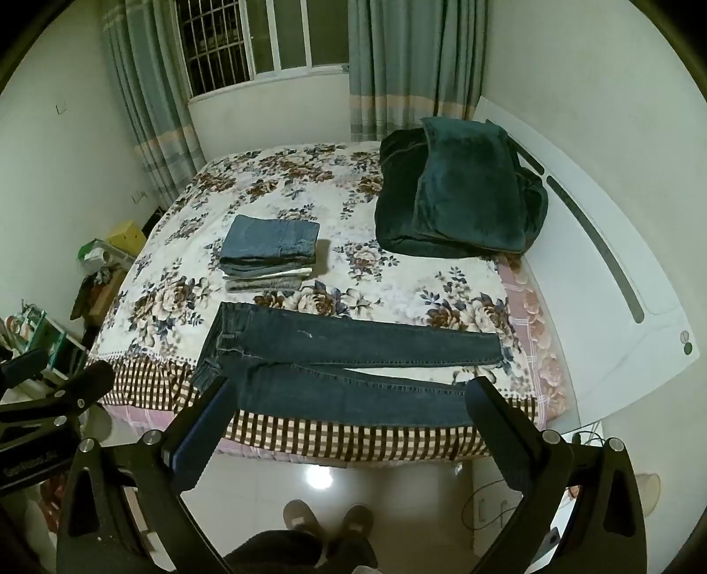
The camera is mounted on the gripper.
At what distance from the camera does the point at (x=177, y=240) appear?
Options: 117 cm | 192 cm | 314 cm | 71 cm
117 cm
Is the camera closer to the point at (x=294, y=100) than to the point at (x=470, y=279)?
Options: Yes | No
No
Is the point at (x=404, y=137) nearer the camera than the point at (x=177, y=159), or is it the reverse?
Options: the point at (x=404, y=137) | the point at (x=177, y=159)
the point at (x=404, y=137)
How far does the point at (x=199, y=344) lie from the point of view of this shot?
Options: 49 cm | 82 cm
82 cm
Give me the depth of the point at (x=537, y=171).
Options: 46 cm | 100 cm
100 cm
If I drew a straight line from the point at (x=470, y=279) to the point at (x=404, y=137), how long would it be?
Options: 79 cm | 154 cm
79 cm
